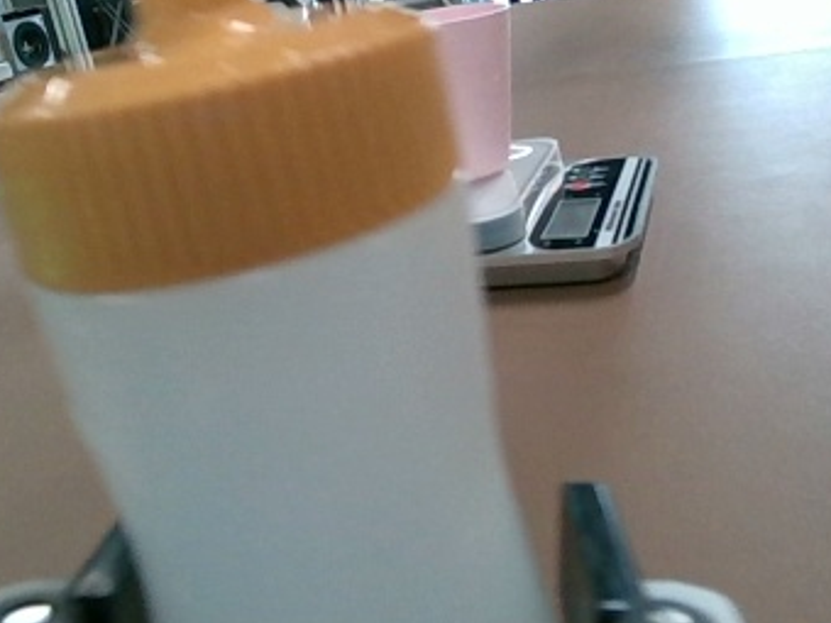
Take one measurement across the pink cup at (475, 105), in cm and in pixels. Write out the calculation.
Physical size ≈ 8.8 cm
Endpoints: (463, 5), (484, 177)
Size in pixels = √((484 − 463)² + (177 − 5)²) = 173 px
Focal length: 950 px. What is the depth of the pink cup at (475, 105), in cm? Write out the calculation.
Depth = focal length × physical size ÷ size in pixels = 950 × 8.8 ÷ 173 = 48.3 cm
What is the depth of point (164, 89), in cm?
8.4
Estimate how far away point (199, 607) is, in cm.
10.1
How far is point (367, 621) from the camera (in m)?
0.098
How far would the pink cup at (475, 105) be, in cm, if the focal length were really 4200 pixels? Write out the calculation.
Depth = focal length × physical size ÷ size in pixels = 4200 × 8.8 ÷ 173 = 213.6 cm
